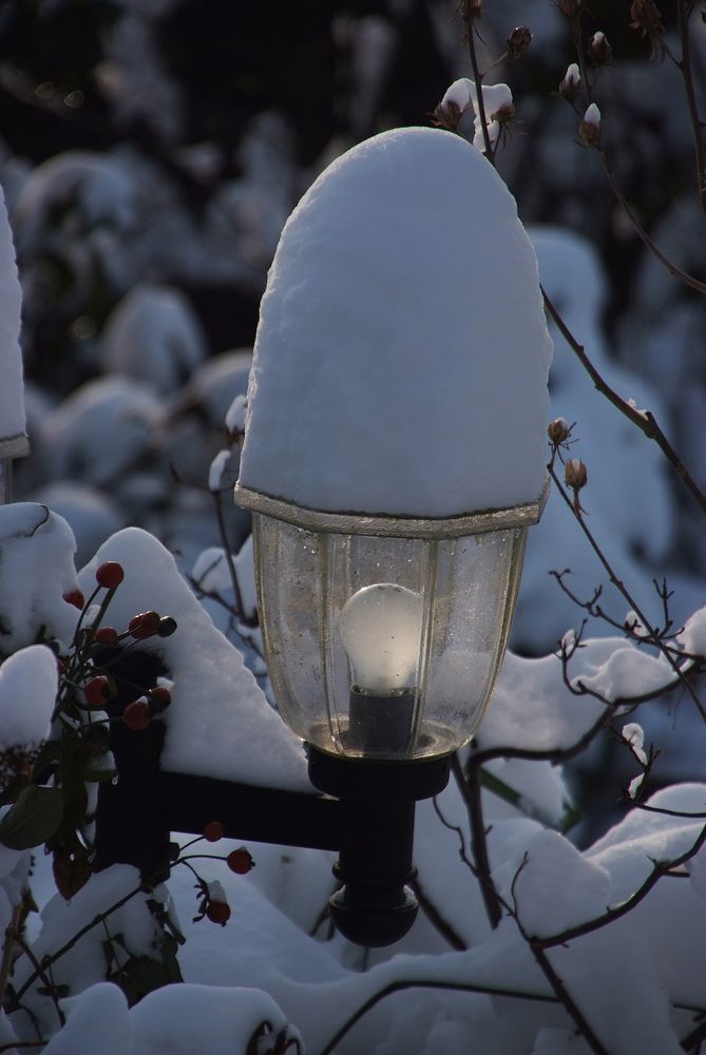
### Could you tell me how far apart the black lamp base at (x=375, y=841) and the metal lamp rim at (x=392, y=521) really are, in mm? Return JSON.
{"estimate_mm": 286}

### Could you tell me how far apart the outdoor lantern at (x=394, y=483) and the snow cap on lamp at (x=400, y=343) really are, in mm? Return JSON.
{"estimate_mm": 95}

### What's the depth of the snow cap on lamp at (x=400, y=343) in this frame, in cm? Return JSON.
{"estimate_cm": 122}

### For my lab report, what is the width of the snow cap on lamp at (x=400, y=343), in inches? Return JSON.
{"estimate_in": 8}

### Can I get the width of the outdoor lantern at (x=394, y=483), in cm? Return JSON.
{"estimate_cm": 21}

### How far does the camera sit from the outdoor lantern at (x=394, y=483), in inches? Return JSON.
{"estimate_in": 48}

